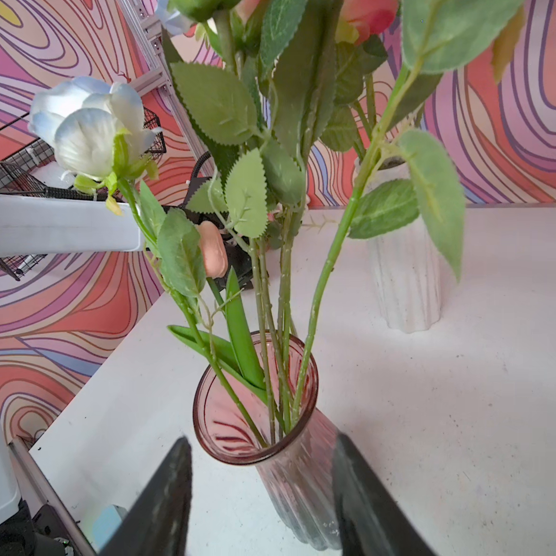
[request] If pixels are streamed from the bottom row upward, does the pink flower located at (370, 19) arrive after the white vase?
[reply] yes
[request] Sorting the image centre and the white vase by x descending, which comes first, the object or the centre?
[reply] the object
[request] Would a depth camera at this viewpoint give the white vase a greater depth reading than the pink flower located at (370, 19)?
[reply] yes
[request] Stitching this image onto the left end of a panorama, would the white vase sit nearer the stitch line than the far edge?
[reply] yes
[request] Suppose a radar at the camera lens pinged once. Would the echo off the pink flower located at (370, 19) arrive after the echo off the white vase?
[reply] no
[request] If a banner gradually covered the image from the bottom up, which of the white vase or the pink flower located at (370, 19) would be hidden first?
[reply] the white vase
